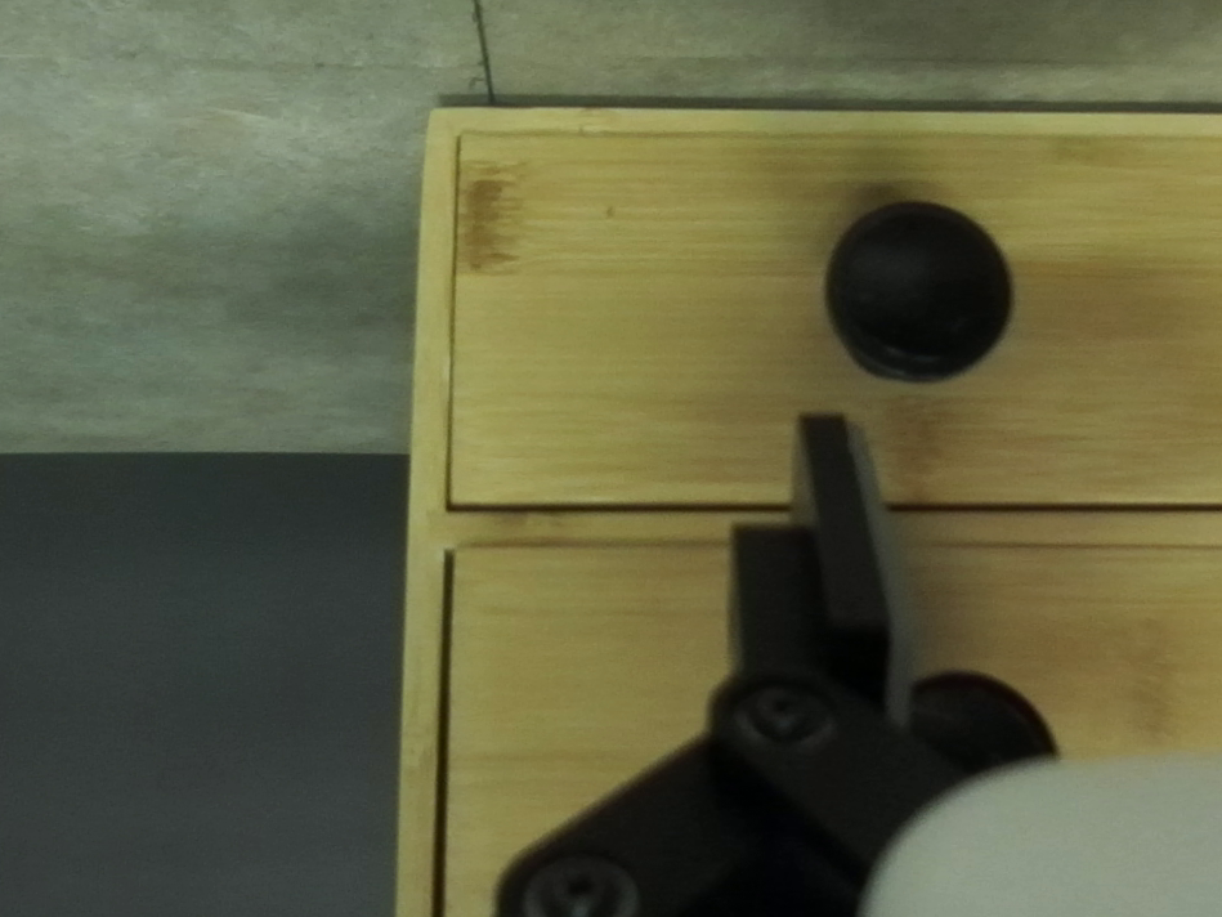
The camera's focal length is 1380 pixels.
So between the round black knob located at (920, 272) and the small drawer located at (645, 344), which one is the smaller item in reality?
the round black knob
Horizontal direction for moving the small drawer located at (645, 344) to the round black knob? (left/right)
right
